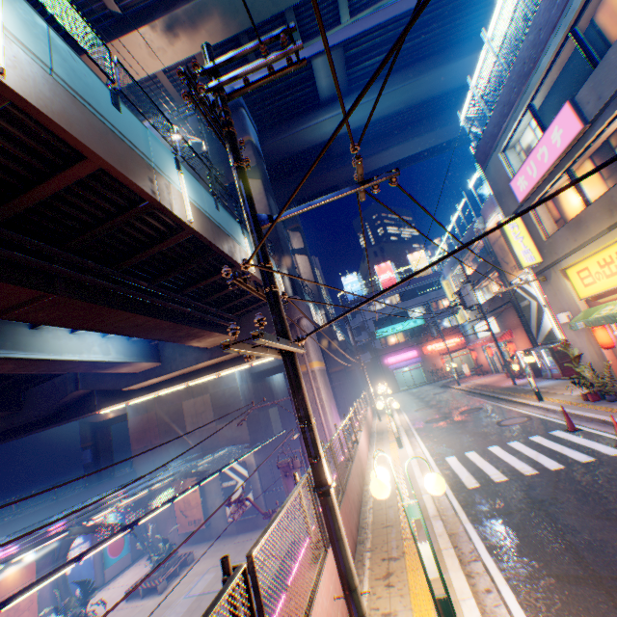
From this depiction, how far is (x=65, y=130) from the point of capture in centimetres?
578

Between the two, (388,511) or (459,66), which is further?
(459,66)

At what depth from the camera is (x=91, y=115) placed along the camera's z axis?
6.64 meters

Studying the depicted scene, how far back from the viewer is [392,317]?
49.9m

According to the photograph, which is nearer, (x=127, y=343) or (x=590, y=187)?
(x=590, y=187)

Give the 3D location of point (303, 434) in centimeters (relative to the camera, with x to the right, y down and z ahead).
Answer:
(-7, 163, 399)

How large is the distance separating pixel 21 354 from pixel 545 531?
1716cm

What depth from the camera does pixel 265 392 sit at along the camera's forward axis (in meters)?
35.1

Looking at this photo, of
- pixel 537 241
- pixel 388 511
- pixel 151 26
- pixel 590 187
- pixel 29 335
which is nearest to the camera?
pixel 388 511

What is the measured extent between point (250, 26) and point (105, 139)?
51.0 feet

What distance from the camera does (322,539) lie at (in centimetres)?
488

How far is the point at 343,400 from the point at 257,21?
28.3 m

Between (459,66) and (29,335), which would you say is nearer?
(29,335)

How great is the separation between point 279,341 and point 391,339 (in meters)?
48.1

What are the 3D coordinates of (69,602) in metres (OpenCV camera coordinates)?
(-12.40, 15.25, 16.03)

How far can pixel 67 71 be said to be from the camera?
6289 millimetres

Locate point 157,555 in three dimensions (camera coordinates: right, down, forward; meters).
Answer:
(-10.75, 17.62, 21.98)

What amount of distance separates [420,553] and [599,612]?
7.74 feet

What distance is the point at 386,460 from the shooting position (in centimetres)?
1279

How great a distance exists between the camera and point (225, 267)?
386 centimetres

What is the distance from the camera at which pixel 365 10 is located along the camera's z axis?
63.1 ft

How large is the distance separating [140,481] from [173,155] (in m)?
20.3

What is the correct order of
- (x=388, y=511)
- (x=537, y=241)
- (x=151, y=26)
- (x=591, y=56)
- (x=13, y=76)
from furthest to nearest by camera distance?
(x=151, y=26) → (x=537, y=241) → (x=591, y=56) → (x=388, y=511) → (x=13, y=76)
